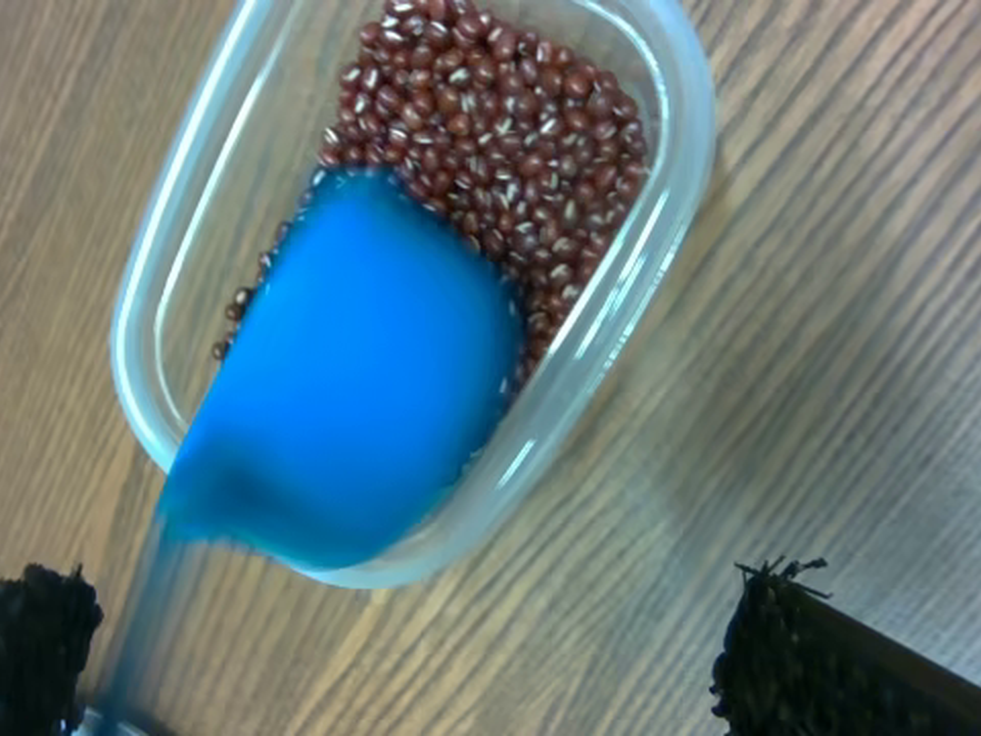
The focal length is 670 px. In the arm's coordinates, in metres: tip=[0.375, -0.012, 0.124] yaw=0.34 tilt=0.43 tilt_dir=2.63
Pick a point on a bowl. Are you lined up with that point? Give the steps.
Bowl: pixel (260, 113)
Where the gripper would land: (497, 483)
Gap right in the image ~ -0.066 m
Gap up in the image ~ 0.092 m
Image right, in the arm's axes = (cos(yaw), sin(yaw)) = (cos(0.34), sin(0.34)) = (0.943, 0.333)
Image up, in the arm's axes = (-sin(yaw), cos(yaw)) = (-0.333, 0.943)
Move = gap right * image right + gap up * image up = -0.066 * (0.943, 0.333) + 0.092 * (-0.333, 0.943) = (-0.093, 0.065) m
Target = tip + move = (0.375, -0.012) + (-0.093, 0.065) = (0.282, 0.053) m
Length of the move = sqrt((-0.093)**2 + 0.065**2) = 0.113 m
Lined up (within 0.02 m)? 0.113 >= 0.02, so no
